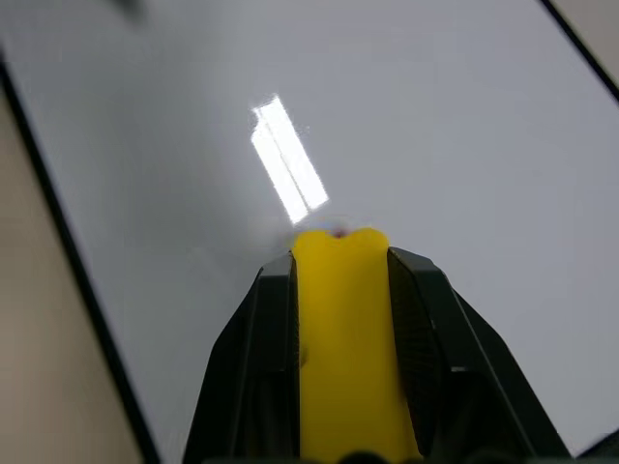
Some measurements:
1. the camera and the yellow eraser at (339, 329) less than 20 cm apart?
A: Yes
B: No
A
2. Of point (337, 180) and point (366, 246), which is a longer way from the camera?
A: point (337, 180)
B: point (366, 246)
A
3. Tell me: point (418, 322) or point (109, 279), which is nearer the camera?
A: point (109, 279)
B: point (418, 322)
B
